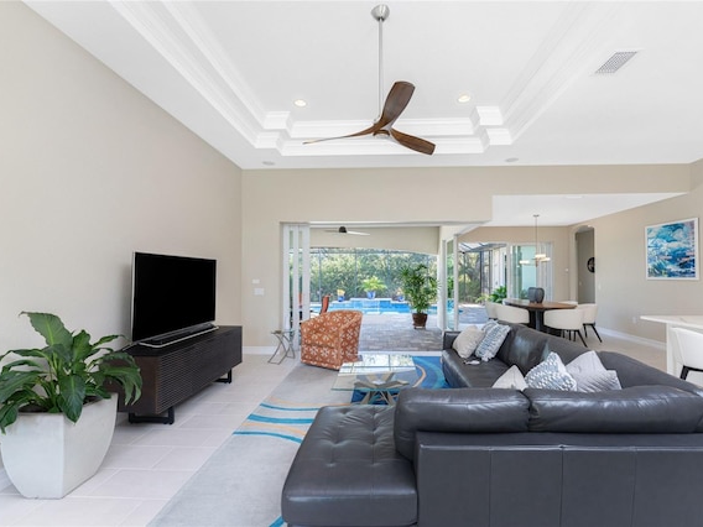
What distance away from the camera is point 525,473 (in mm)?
1490

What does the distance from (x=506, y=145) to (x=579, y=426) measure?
397 centimetres

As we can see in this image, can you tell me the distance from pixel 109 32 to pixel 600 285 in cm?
917

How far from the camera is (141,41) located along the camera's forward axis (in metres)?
2.73

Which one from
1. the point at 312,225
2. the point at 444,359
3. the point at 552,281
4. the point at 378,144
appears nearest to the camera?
the point at 444,359

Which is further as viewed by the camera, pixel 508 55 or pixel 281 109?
pixel 281 109

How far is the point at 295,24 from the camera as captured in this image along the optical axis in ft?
9.43

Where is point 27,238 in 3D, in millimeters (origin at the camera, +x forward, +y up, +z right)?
(2430, 167, -2137)

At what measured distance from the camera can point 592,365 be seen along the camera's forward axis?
7.49 ft

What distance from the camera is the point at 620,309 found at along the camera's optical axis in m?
7.11

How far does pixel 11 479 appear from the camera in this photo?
2156 mm

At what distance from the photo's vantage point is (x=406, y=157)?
5.24m

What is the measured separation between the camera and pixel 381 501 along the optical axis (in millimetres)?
1512

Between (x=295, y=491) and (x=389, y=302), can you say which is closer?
(x=295, y=491)

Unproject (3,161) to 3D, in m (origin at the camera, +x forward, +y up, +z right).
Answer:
(2.27, 0.63, -2.15)

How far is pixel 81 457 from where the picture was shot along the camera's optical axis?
2.24 m

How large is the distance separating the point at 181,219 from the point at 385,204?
3.00 m

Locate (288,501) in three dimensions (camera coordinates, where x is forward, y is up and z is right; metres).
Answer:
(1.52, -1.00, -0.26)

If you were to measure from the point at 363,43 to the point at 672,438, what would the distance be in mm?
3340

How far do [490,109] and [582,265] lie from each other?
7597 mm

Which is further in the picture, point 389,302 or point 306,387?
point 389,302

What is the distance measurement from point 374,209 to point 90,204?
377cm

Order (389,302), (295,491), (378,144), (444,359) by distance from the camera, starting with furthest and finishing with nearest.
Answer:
(389,302) > (378,144) > (444,359) > (295,491)
